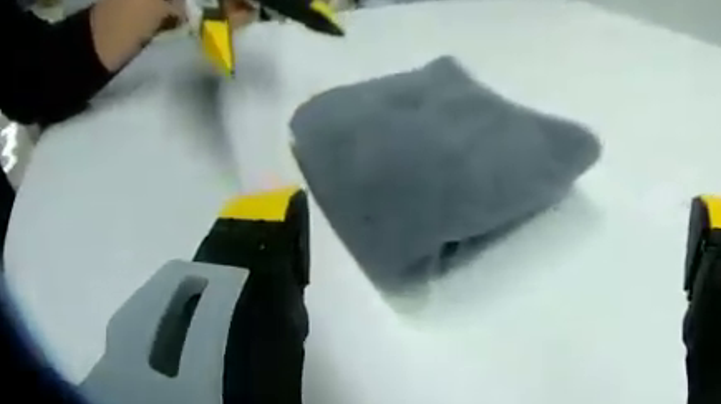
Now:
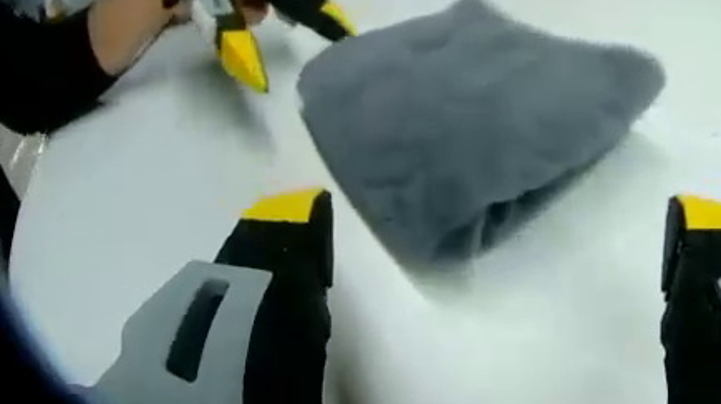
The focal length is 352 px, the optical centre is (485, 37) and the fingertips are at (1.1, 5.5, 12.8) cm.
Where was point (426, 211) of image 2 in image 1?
[392, 242]
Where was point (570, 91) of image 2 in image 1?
[518, 156]
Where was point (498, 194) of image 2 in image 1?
[451, 235]
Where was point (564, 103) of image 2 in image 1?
[511, 166]
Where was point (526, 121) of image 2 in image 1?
[480, 173]
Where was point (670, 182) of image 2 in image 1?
[602, 237]
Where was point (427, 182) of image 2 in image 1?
[395, 222]
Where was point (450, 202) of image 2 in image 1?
[411, 237]
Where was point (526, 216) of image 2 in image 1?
[472, 257]
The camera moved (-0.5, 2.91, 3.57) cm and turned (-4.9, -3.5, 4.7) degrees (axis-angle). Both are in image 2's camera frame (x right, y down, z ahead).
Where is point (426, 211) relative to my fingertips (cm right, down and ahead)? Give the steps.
In image 1: (392, 242)
Lens distortion: too large to triangulate
Depth by eye: about 14.2 cm
Right of the camera: about -2.6 cm
Down from the camera: about 7.8 cm
From the fingertips = (right, down, depth) - fingertips = (-2.6, 7.8, 14.2) - (1.1, 5.5, 12.8) = (-3.7, 2.3, 1.4) cm
Between the fingers? no
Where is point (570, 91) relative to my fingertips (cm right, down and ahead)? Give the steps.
In image 1: (518, 156)
Lens distortion: too large to triangulate
Depth by eye: about 18.9 cm
Right of the camera: about 4.7 cm
Down from the camera: about 3.0 cm
From the fingertips = (right, down, depth) - fingertips = (4.7, 3.0, 18.9) - (1.1, 5.5, 12.8) = (3.6, -2.5, 6.1) cm
Between the fingers? no
